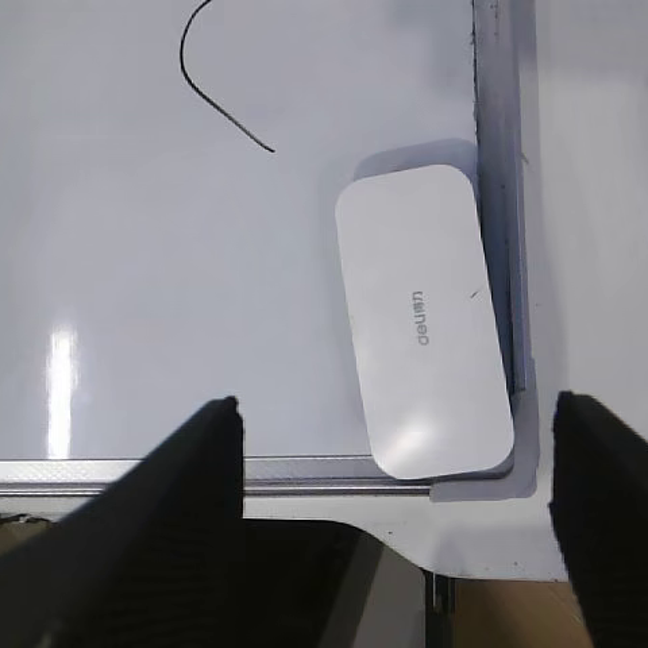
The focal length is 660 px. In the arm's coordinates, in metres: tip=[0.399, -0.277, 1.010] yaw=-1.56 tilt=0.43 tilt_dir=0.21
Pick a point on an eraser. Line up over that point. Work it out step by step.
Eraser: at (424, 320)
Going straight down, the gripper lands at: (420, 355)
Gap right in the picture: about 0.002 m
Gap up in the picture: about 0.015 m
Picture right, in the arm's axes = (cos(yaw), sin(yaw)) = (cos(-1.56), sin(-1.56)) = (0.011, -1.000)
Picture up, in the arm's axes = (-sin(yaw), cos(yaw)) = (1.000, 0.011)
Move = gap right * picture right + gap up * picture up = 0.002 * (0.011, -1.000) + 0.015 * (1.000, 0.011) = (0.015, -0.002) m
Target = tip + move = (0.399, -0.277) + (0.015, -0.002) = (0.414, -0.279) m
Distance to move = sqrt(0.015^2 + (-0.002)^2) = 0.015 m
Lined up to begin with (within 0.02 m)? 0.015 < 0.02, so yes
